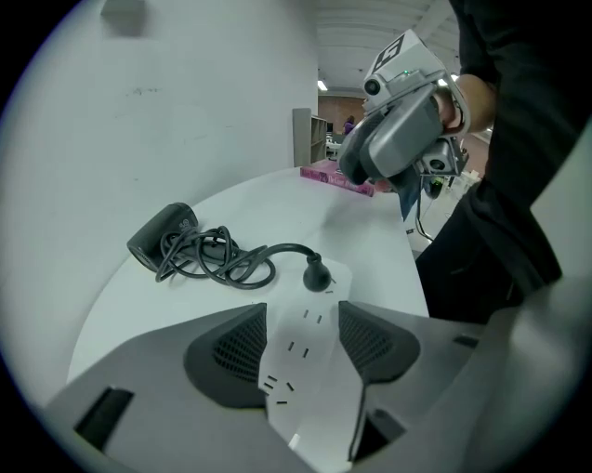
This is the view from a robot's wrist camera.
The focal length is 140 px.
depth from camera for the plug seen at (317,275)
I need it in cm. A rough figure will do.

13 cm.

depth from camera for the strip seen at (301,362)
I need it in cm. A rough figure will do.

9 cm.

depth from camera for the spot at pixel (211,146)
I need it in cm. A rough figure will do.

36 cm.

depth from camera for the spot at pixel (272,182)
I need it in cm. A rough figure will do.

42 cm.

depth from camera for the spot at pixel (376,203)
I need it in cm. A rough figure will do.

32 cm.

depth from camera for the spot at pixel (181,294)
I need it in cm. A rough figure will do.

15 cm.

